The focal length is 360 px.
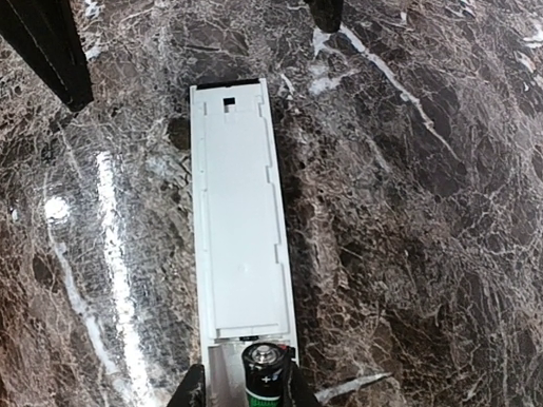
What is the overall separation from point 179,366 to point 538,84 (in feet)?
0.766

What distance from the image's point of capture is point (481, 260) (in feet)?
0.437

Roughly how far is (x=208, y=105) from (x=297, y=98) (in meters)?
0.046

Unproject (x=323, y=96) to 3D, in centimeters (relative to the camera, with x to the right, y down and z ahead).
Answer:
(2.4, -4.8, 15.6)

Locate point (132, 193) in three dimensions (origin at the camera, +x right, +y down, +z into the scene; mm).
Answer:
(-57, -4, 140)

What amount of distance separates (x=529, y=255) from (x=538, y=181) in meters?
0.039

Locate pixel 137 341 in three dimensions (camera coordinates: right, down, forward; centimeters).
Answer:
(-4.9, 5.2, 12.1)

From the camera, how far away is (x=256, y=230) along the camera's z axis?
0.369 feet

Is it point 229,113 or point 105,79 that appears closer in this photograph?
point 229,113

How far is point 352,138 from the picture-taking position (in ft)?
0.490

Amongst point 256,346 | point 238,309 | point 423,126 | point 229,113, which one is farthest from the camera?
point 423,126

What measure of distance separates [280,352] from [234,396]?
0.032m

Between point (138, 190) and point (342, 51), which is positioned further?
point (342, 51)

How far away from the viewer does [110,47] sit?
0.542 feet

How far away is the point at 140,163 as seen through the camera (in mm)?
144

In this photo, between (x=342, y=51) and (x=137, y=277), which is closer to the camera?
(x=137, y=277)

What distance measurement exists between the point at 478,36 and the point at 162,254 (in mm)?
206

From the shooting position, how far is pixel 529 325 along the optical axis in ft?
0.408

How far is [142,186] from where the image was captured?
0.141 m

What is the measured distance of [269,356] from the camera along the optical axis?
0.078 m

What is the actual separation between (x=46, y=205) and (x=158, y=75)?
80mm

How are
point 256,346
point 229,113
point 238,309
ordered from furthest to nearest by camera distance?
point 229,113
point 238,309
point 256,346

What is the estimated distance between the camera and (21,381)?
11.2 centimetres
